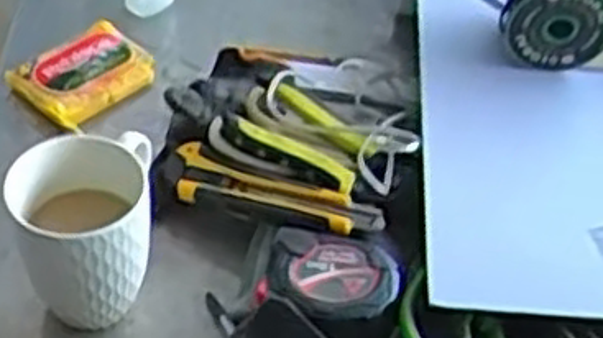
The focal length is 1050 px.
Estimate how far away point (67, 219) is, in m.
0.61
